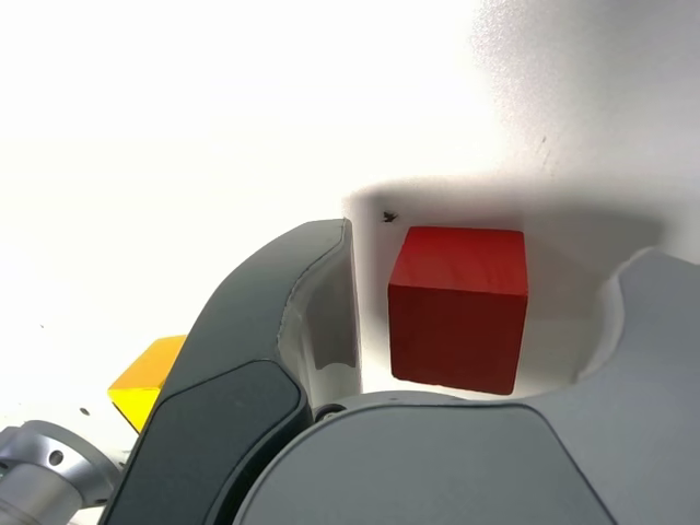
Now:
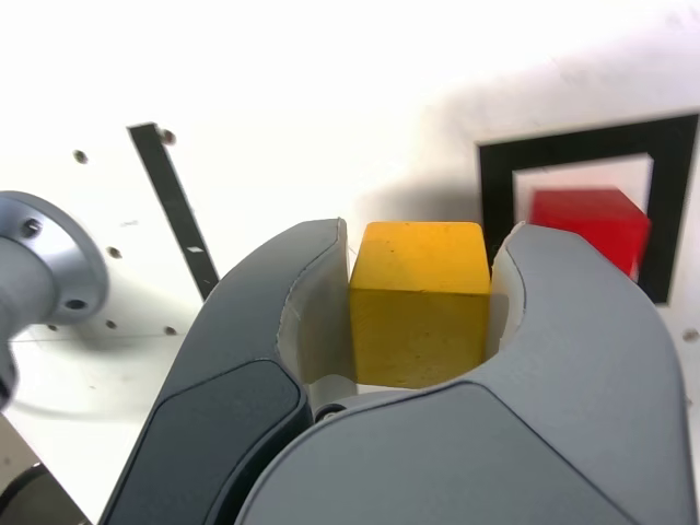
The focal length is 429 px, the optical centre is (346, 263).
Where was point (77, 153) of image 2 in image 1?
[81, 409]
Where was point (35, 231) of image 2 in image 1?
[60, 459]
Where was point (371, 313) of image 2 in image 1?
moved
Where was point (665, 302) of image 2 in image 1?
out of view
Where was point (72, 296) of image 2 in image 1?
[94, 497]
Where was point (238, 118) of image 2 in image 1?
hidden
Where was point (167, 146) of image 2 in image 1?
hidden
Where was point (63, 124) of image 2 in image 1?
[66, 392]
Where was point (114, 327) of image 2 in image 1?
hidden
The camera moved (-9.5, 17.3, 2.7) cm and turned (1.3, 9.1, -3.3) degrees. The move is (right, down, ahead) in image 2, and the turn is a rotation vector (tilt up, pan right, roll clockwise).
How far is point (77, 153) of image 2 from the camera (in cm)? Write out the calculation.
Match in image 1: (81, 409)
Lens distortion: small
Without the rotation = (81, 409) rotated by (-1.3, -9.1, 3.3) degrees = (-37, 419)
Parallax in y = 419 − 153 = 266 px
Pixels from centre = 419 − 263 = 156 px
Depth = (focal length × move down − pixels from centre × move ahead) / parallax = (429 × 17.3 − 156 × 2.7) / 266 = (7421.7 − 421.2) / 266 = 7000.5 / 266 = 26.3 cm
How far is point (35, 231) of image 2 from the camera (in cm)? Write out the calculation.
Match in image 1: (60, 459)
Lens distortion: small
Without the rotation = (60, 459) rotated by (-1.3, -9.1, 3.3) degrees = (-69, 477)
Parallax in y = 477 − 231 = 246 px
Pixels from centre = 477 − 263 = 214 px
Depth = (focal length × move down − pixels from centre × move ahead) / parallax = (429 × 17.3 − 214 × 2.7) / 246 = (7421.7 − 577.8) / 246 = 6843.9 / 246 = 27.8 cm
